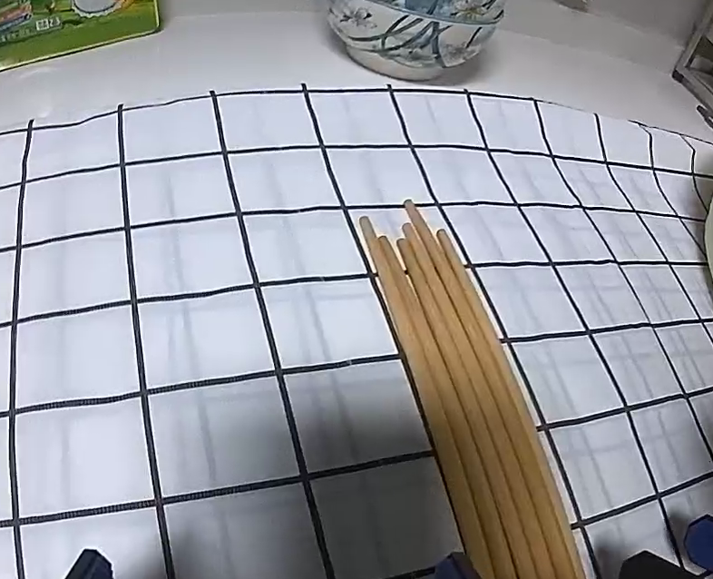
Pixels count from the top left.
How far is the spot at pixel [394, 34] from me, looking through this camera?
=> 0.304m
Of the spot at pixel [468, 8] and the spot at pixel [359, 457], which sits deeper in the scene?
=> The spot at pixel [468, 8]
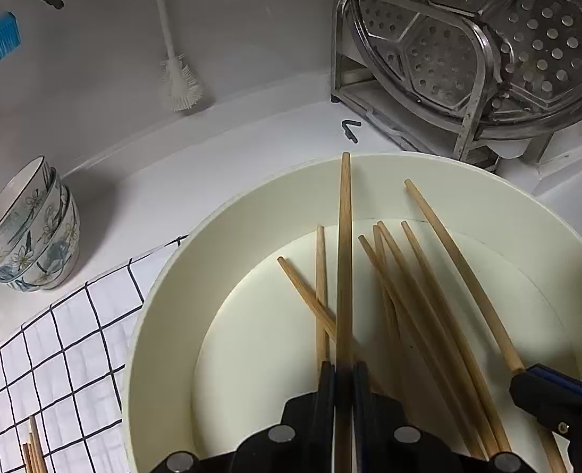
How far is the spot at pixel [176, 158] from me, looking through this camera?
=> 0.371m
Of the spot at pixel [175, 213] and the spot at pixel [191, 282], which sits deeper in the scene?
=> The spot at pixel [175, 213]
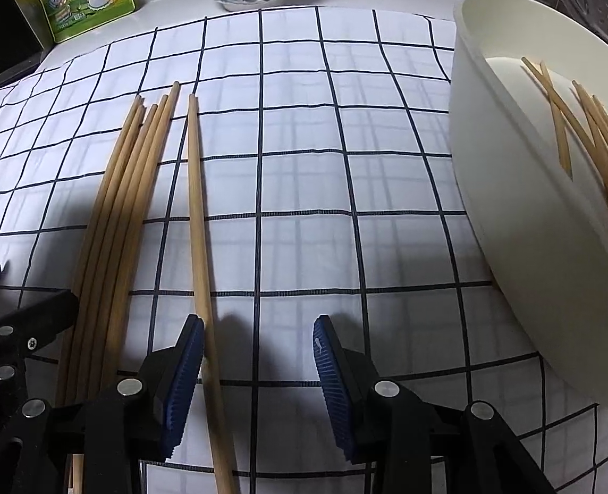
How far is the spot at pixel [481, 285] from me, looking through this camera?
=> 0.144m
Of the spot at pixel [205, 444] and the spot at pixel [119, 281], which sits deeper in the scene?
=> The spot at pixel [119, 281]
